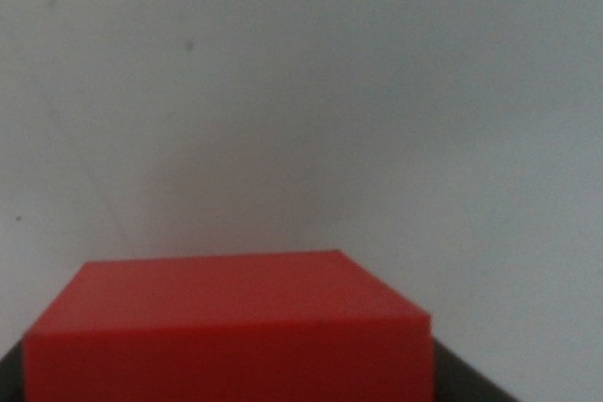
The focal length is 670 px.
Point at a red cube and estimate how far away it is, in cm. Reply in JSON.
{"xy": [227, 359], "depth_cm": 9.4}
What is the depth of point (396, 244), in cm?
14.7
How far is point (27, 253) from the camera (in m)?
0.138
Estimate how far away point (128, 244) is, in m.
0.140
